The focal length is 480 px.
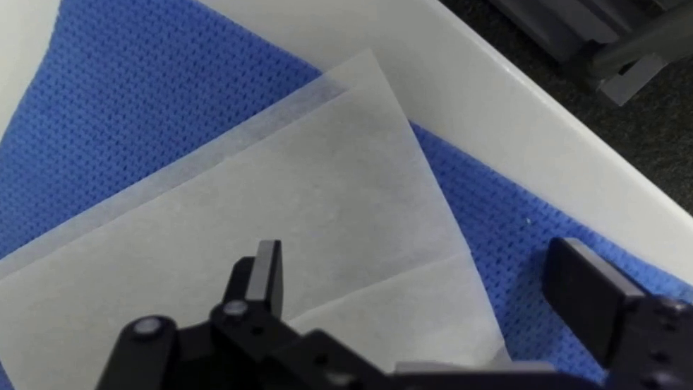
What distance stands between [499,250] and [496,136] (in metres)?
0.040

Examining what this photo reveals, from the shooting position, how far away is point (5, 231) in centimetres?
20.1

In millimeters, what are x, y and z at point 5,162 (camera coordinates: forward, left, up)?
(196, 144, 14)

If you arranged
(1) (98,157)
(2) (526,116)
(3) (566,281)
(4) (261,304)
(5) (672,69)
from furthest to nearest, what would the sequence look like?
(5) (672,69), (1) (98,157), (2) (526,116), (3) (566,281), (4) (261,304)

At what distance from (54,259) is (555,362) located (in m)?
0.197

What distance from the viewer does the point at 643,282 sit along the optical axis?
161mm

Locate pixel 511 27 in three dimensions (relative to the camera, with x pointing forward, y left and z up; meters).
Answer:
(1.010, -0.334, 0.340)

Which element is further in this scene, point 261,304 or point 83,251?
point 83,251

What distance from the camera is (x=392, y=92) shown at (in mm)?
166

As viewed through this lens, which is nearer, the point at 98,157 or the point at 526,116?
the point at 526,116

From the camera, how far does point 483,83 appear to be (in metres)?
0.171

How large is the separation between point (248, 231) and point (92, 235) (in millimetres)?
68

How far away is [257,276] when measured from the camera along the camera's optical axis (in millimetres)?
132

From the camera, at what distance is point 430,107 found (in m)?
0.174

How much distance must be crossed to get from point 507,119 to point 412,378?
0.112m

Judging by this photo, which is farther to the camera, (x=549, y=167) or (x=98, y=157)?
(x=98, y=157)

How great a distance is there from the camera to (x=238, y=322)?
0.357ft

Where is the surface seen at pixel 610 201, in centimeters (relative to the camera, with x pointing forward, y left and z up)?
(16.7, -8.8, -0.2)

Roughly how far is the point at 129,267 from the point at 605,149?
0.181m

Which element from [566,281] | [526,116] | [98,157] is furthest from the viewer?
[98,157]

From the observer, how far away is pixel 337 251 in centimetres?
17.4

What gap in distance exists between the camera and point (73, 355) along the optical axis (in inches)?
7.78

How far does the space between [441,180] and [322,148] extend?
0.141 feet
